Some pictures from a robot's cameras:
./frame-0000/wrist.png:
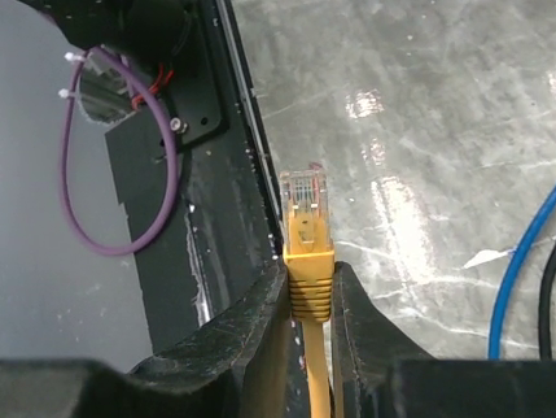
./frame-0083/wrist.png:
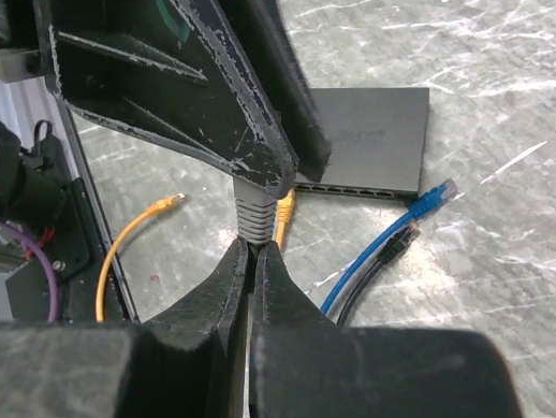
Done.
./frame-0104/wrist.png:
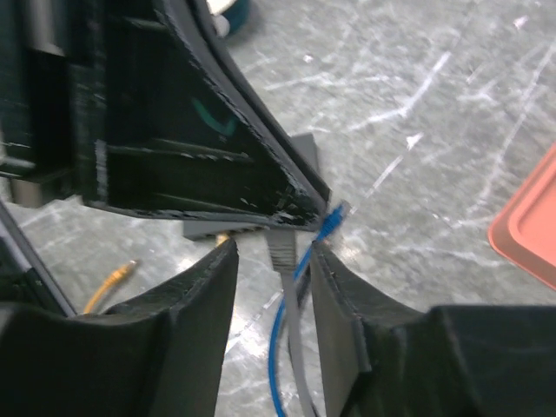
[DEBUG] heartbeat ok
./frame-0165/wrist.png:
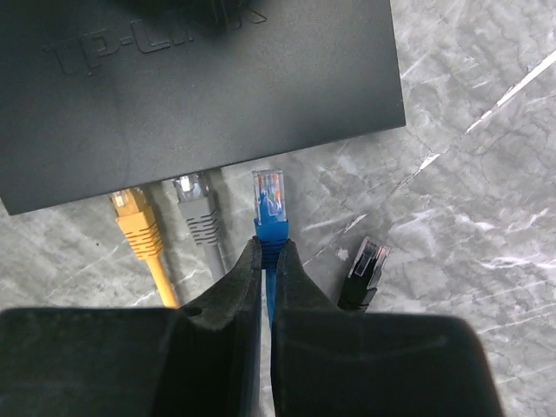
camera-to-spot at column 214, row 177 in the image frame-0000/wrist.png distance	15.0 inches
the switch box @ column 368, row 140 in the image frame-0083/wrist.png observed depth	14.6 inches
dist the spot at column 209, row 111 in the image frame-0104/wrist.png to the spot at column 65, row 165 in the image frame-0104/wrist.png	2.0 inches
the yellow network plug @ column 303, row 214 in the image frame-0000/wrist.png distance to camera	5.2 inches
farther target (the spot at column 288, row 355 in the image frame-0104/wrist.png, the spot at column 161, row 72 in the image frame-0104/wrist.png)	The spot at column 288, row 355 in the image frame-0104/wrist.png
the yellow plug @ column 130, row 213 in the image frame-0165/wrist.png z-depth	5.6 inches
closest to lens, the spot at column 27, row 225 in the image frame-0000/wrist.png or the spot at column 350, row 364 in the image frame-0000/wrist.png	The spot at column 350, row 364 in the image frame-0000/wrist.png
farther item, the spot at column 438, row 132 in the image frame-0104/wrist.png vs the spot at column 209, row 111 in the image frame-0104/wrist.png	The spot at column 438, row 132 in the image frame-0104/wrist.png
